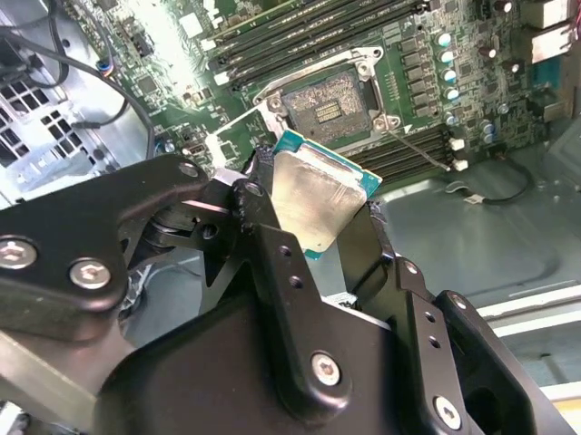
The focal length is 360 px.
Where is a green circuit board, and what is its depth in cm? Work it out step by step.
Location: (176, 54)
Edge pixels: (123, 85), (571, 85)
Size in pixels = 571 - 123 = 448 px
Physical size ~ 32.4 cm
Depth = focal length * physical size / size in pixels = 360 * 32.4 / 448 = 26.0 cm
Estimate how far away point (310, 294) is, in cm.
7.8
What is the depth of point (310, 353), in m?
0.064
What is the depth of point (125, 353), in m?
0.062
